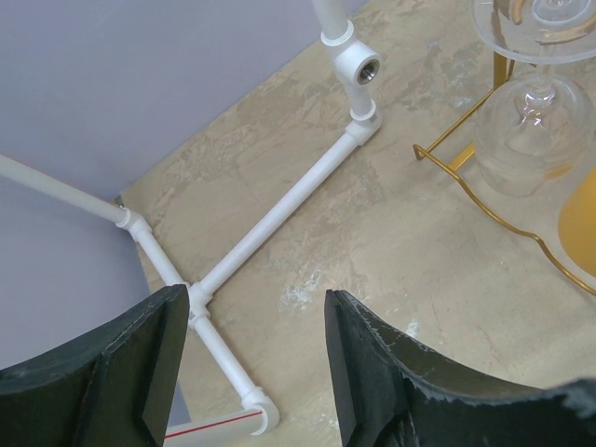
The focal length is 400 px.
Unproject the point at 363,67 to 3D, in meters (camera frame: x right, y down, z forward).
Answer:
(0.065, -0.156, 0.406)

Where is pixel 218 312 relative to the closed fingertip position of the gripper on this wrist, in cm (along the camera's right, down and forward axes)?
(-10.0, 10.3, 42.4)

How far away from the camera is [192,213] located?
25.24 inches

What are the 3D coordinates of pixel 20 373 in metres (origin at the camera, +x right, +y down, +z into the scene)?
(-0.049, 0.026, 0.067)

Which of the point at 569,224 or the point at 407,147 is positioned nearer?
the point at 569,224

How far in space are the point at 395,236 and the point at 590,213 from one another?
28.0 cm

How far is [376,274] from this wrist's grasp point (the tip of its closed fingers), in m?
0.376

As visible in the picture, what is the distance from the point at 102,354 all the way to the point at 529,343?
456 millimetres

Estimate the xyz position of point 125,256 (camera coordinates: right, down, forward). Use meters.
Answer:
(-0.294, 0.056, 0.661)

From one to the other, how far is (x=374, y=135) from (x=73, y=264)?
1.519 ft

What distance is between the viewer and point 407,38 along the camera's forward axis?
1.917 ft

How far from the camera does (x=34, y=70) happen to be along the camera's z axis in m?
0.491

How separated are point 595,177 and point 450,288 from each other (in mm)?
257

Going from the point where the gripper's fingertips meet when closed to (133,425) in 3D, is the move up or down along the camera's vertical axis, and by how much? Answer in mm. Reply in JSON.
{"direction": "down", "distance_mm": 20}

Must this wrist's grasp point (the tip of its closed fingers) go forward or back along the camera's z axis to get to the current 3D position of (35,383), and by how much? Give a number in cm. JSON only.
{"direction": "back", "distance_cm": 9.0}

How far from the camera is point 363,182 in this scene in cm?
54.6

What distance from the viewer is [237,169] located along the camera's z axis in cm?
63.2

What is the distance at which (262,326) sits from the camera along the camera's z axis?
0.540m

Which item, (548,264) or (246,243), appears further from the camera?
(246,243)

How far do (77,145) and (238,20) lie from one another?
312 millimetres

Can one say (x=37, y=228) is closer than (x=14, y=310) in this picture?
No

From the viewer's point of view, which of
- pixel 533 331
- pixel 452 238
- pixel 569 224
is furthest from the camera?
pixel 452 238

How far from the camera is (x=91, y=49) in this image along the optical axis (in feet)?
1.655

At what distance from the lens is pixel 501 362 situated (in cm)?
42.9

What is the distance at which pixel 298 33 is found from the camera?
2.058 feet

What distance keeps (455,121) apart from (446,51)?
0.358 ft

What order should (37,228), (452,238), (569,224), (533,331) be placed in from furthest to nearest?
(37,228)
(452,238)
(533,331)
(569,224)
